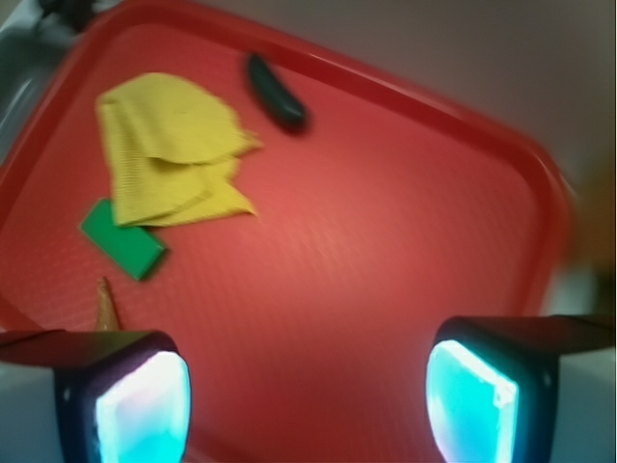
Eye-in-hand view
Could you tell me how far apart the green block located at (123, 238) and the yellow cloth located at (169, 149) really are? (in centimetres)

About 7.3 cm

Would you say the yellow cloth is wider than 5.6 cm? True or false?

True

